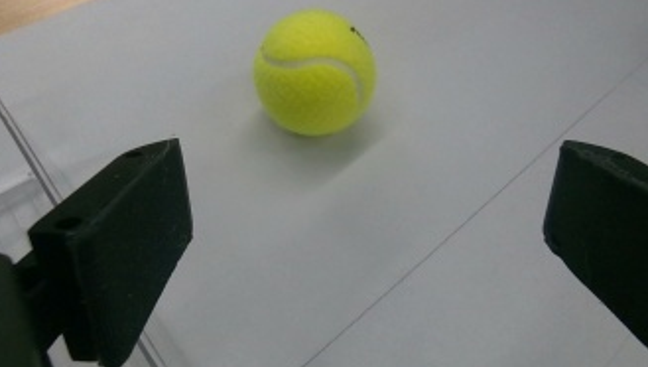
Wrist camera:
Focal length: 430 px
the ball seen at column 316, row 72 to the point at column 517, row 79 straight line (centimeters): 16.0
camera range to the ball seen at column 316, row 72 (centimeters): 20.8
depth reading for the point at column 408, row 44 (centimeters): 30.5
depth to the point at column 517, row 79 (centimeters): 29.1
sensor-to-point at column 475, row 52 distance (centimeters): 30.4
